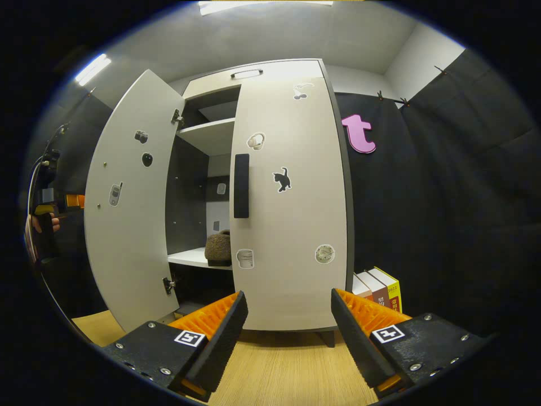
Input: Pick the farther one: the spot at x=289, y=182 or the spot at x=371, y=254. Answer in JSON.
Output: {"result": "spot at x=371, y=254"}
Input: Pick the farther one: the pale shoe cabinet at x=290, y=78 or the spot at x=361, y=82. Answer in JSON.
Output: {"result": "spot at x=361, y=82"}
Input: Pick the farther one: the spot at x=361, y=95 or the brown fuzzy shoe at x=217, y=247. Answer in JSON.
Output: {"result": "spot at x=361, y=95"}
